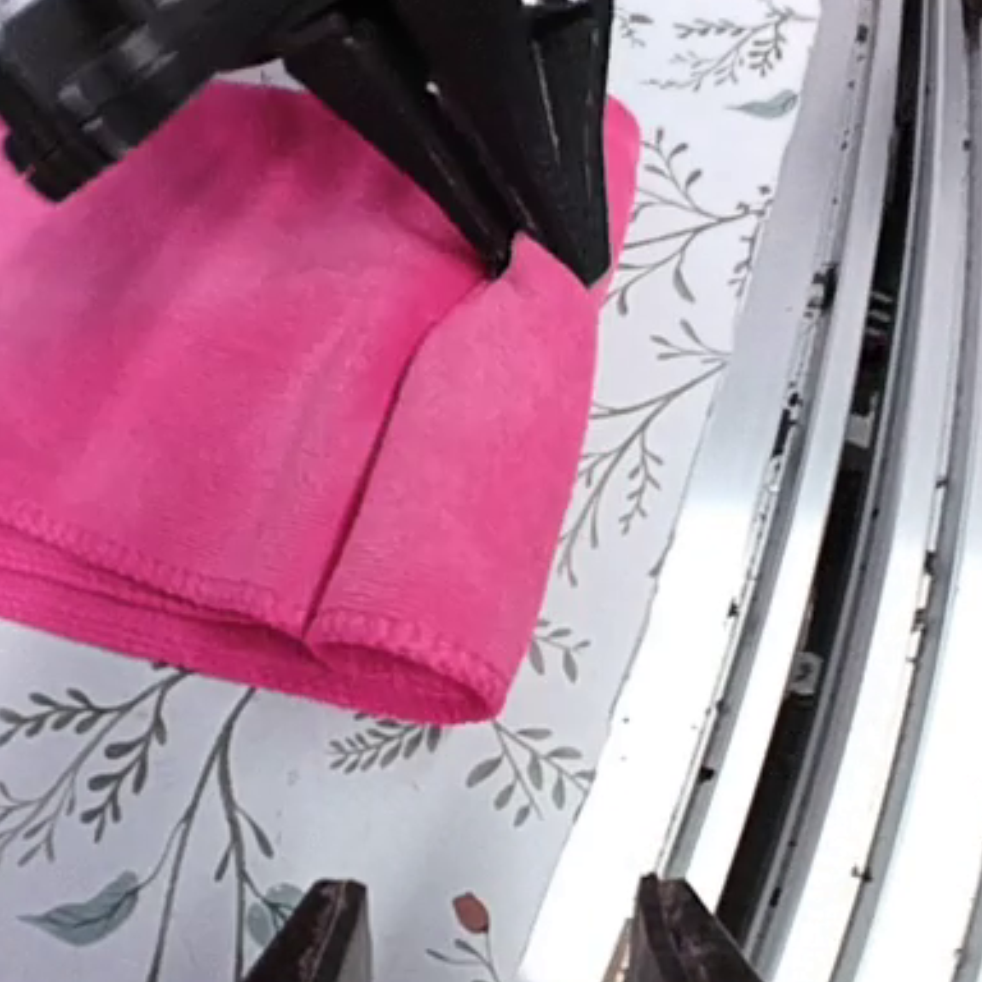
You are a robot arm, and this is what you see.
- If the camera wanted to lean toward the pink towel located at (213, 413), which way would it lean, right or left?
= left
- Sharing only one half of the picture, left or right, which half would mostly show the pink towel located at (213, 413)?
= left
